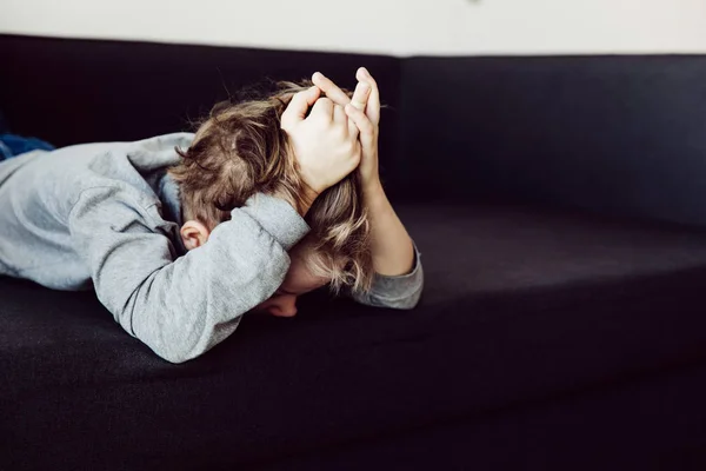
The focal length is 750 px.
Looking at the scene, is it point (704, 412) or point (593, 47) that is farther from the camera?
point (593, 47)

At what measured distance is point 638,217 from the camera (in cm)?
152

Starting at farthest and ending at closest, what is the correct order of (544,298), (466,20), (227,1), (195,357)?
(466,20) > (227,1) > (544,298) > (195,357)

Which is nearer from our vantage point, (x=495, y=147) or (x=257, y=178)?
(x=257, y=178)

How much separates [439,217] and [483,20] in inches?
32.0

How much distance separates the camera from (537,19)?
204 centimetres

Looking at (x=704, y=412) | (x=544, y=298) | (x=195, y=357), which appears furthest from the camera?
(x=704, y=412)

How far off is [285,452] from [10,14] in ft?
3.55

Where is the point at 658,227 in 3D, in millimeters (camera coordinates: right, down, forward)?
(572, -14, 1410)

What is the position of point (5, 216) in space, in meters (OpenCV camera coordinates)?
(-0.46, -0.03, 0.99)

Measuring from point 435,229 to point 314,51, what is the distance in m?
0.51

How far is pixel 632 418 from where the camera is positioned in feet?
3.82

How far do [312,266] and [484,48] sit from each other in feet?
4.80

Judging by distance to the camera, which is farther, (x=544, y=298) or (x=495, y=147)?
(x=495, y=147)

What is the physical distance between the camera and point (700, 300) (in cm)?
117

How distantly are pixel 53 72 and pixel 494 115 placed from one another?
94 centimetres

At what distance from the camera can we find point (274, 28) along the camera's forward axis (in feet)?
5.90

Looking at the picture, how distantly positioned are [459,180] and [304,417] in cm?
107

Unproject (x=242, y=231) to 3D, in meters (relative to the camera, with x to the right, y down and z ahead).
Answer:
(-0.11, 0.00, 0.75)

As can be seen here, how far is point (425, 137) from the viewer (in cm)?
183

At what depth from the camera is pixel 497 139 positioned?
5.65 ft

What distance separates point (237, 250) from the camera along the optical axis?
75 cm

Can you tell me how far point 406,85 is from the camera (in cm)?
185
